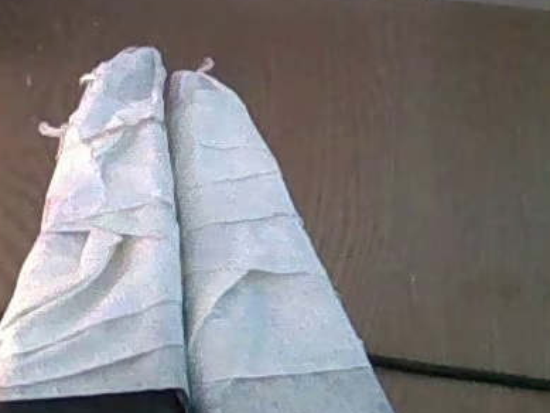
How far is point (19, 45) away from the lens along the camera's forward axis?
0.781 metres

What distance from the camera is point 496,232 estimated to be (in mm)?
793

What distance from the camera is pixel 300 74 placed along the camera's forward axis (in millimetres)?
815

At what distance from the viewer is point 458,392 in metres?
0.743

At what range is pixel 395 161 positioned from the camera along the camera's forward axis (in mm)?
800

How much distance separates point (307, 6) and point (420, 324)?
292mm

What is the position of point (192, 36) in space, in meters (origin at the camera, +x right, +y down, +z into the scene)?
(-0.074, -0.151, 0.811)

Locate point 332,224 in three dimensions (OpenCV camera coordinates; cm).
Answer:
(4.2, 1.3, 77.3)

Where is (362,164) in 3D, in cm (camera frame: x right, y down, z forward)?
(6.8, -3.6, 79.5)

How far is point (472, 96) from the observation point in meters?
0.833

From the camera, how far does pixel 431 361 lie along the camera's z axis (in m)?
0.747

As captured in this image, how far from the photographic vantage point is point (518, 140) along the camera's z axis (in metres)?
0.824

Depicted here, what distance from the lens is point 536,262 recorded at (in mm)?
789
